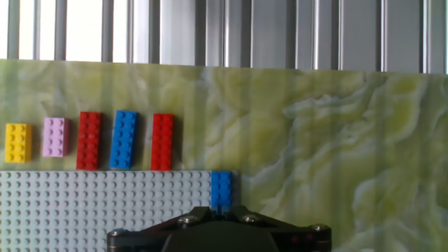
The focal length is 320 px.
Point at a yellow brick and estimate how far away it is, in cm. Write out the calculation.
Pixel: (17, 143)
Opposite edges: (18, 123), (18, 162)
Span in pixels = 162 - 123 = 39 px
Physical span ≈ 3.2 cm
Distance from the camera = focal length × physical span / span in pixels = 320 × 3.2 / 39 = 26.3 cm
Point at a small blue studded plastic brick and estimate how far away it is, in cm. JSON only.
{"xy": [220, 189], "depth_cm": 26.4}
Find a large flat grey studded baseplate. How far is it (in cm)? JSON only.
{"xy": [98, 206], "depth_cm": 26.8}
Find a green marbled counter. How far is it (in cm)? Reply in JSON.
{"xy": [329, 140], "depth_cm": 27.7}
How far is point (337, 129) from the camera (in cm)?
27.8
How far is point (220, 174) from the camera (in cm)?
26.4
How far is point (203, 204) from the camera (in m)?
0.271
